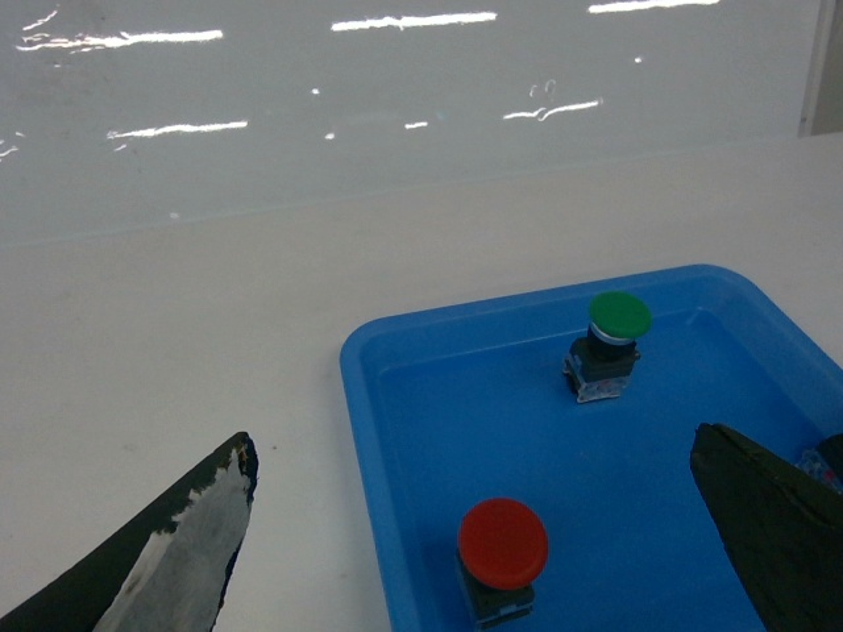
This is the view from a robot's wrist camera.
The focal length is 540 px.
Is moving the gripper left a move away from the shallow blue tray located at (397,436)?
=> No
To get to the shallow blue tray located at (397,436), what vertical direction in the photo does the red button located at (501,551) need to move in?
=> Up
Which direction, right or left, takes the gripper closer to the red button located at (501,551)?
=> Right
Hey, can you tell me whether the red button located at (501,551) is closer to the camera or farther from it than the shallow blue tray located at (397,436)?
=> Closer
